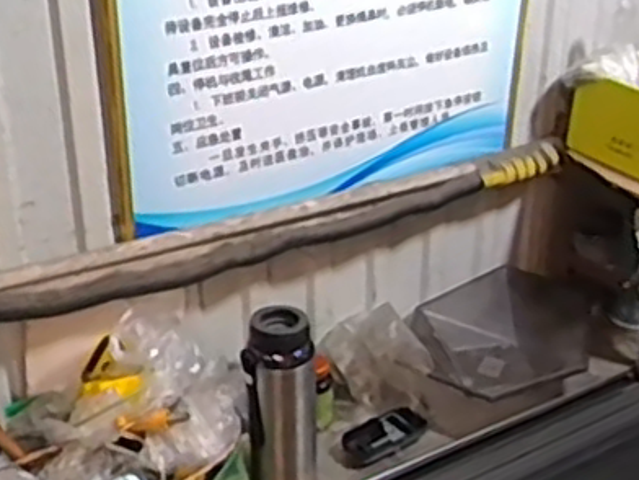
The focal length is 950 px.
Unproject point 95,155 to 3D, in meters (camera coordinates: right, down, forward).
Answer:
(-0.246, -0.092, 1.034)

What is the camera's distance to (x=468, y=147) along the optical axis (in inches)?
48.97

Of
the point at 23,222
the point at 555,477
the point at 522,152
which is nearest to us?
the point at 23,222

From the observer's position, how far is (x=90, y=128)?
1.017 m

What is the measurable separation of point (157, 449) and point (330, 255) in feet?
1.136

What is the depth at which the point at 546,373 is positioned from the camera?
126.4 cm

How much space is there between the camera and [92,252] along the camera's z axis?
1053 mm

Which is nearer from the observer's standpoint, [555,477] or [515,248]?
[555,477]

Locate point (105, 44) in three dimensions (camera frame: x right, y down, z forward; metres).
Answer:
(-0.223, -0.202, 0.982)

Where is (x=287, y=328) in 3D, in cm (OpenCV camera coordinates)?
(-3.5, 9.8, 104.0)

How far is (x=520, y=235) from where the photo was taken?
4.429ft

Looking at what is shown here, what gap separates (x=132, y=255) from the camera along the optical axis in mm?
1070

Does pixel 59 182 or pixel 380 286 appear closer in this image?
pixel 59 182

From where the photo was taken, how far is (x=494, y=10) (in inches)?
46.47

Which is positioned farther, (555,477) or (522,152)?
(522,152)

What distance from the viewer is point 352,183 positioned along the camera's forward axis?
119.2cm

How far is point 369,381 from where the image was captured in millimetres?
1206

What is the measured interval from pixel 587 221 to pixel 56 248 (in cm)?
71.1

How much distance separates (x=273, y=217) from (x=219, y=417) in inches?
10.04

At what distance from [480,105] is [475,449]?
0.438 m

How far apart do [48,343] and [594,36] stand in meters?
0.790

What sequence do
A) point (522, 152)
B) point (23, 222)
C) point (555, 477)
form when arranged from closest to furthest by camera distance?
1. point (23, 222)
2. point (555, 477)
3. point (522, 152)

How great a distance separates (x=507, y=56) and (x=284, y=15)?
319 millimetres
